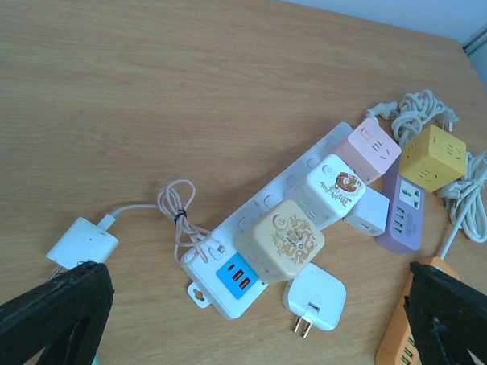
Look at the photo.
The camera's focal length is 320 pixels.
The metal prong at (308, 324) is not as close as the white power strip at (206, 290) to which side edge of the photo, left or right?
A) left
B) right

A

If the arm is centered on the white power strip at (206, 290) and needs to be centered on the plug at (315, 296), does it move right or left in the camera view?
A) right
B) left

A

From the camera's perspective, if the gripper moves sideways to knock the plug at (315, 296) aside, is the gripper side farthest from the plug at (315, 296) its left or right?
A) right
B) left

B

